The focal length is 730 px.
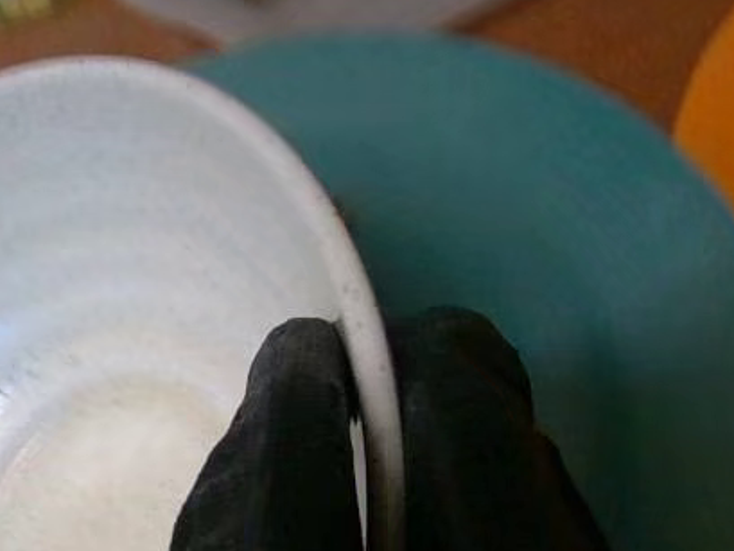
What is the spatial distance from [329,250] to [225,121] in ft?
0.10

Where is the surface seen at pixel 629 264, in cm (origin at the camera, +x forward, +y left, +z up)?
(15.1, -5.3, 0.2)

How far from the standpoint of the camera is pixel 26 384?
158 millimetres

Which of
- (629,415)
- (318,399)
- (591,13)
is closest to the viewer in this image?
(318,399)

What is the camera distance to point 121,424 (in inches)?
5.82

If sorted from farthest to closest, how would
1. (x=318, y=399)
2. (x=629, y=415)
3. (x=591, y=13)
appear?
(x=591, y=13) > (x=629, y=415) > (x=318, y=399)

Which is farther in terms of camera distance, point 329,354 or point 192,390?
point 192,390

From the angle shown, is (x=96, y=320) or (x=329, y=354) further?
(x=96, y=320)

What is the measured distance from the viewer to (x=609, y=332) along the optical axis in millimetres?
146

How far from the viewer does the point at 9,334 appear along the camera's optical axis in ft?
0.52

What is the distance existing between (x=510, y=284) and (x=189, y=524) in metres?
0.10

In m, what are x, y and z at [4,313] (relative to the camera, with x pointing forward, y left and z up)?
(0.157, 0.082, -0.009)

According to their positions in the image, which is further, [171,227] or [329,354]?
[171,227]

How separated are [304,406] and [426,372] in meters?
0.01

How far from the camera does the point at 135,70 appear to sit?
11.6cm

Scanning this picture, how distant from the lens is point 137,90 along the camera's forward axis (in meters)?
0.12

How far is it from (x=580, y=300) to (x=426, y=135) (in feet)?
0.19

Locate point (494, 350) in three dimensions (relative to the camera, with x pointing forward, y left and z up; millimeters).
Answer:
(83, -14, -9)

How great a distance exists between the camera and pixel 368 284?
3.29 inches

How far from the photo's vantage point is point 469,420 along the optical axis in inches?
2.70

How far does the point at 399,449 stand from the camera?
7.4cm
